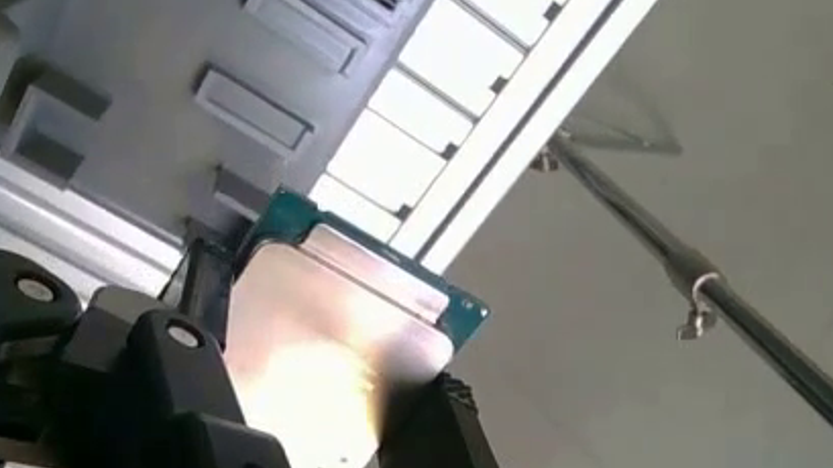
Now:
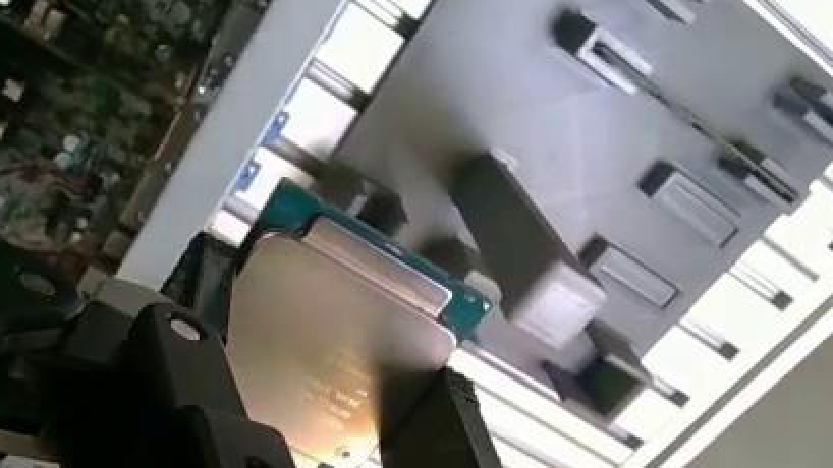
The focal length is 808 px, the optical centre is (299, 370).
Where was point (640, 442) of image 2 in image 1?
hidden
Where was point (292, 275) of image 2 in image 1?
moved
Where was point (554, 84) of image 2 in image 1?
out of view
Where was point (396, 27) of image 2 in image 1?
out of view
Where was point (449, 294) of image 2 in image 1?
moved
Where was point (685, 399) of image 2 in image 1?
hidden
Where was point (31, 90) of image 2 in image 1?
out of view
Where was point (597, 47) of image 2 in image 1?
out of view
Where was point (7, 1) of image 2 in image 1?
out of view
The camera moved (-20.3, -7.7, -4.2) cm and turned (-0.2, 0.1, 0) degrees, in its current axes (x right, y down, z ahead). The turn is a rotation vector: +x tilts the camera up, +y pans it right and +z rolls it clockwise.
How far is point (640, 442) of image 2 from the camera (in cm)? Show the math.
In image 1: hidden, so can't triangulate
Depth by eye: about 51.1 cm
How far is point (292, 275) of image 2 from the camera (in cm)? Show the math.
In image 1: it moved, so can't triangulate
Depth by eye: about 13.6 cm
